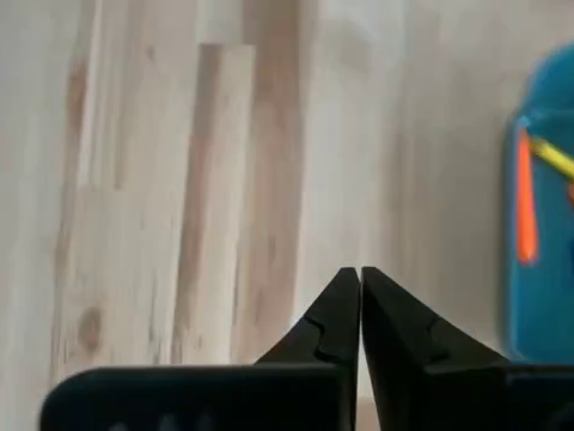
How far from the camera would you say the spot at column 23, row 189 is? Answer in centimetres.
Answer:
It's 32.3 centimetres away.
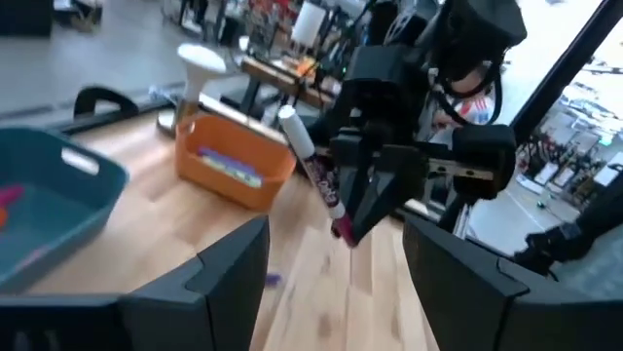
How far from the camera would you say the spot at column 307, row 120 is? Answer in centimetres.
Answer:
It's 29.3 centimetres away.
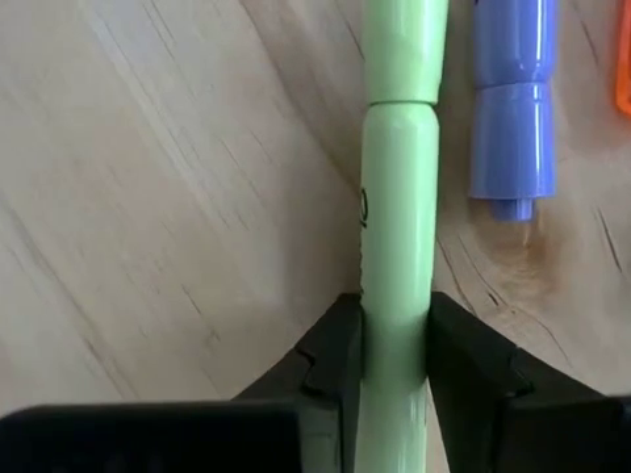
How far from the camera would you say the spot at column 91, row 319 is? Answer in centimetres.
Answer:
It's 8.5 centimetres away.
